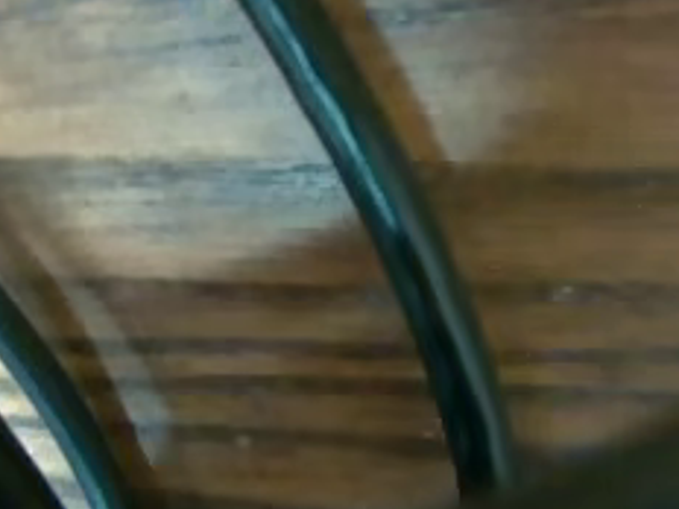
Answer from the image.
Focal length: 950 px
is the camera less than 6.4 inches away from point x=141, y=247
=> Yes.
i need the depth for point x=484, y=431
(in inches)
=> 2.9 inches.
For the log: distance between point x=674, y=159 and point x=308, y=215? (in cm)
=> 2.5 centimeters.
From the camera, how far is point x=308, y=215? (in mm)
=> 73 millimeters.
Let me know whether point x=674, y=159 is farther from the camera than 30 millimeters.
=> Yes.
